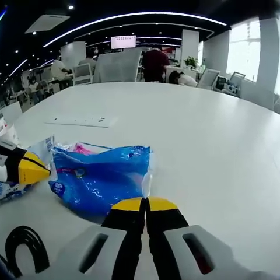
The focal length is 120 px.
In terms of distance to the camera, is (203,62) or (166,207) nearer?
(166,207)

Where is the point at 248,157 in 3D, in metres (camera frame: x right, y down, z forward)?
(0.263, 0.040, 0.213)

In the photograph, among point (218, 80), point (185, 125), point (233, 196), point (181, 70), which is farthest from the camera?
point (181, 70)

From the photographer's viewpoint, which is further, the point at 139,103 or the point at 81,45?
the point at 81,45

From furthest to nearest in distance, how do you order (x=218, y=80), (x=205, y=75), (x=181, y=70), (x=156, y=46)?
(x=156, y=46)
(x=181, y=70)
(x=218, y=80)
(x=205, y=75)

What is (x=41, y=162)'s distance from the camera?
149mm

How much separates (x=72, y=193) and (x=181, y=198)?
0.490 ft

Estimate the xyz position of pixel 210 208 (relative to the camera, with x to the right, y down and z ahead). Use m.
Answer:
(0.102, 0.099, 0.137)

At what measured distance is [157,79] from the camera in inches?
95.54

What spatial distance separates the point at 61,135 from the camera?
0.972 feet

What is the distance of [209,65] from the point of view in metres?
3.63

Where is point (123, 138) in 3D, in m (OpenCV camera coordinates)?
(-0.037, -0.005, 0.277)

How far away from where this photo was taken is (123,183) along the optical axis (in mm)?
134

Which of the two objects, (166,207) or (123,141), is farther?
(123,141)

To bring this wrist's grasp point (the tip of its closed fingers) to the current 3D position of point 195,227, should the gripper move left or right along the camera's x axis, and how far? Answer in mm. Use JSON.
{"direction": "right", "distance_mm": 19}

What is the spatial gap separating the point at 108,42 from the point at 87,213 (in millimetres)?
5906

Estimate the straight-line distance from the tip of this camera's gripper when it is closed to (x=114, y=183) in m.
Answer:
0.05

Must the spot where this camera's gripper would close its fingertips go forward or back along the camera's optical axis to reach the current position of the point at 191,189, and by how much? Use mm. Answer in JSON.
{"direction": "forward", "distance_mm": 42}

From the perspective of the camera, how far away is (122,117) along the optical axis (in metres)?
0.36

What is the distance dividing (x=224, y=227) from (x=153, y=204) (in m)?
0.13

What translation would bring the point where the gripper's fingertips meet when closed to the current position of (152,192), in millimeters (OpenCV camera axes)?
(5, 18, 43)

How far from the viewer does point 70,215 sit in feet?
0.43

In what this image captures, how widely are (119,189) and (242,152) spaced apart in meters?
0.29

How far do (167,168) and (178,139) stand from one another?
0.09m

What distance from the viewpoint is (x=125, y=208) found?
85 mm

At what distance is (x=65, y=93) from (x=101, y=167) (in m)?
0.85

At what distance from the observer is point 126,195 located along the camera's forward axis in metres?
0.13
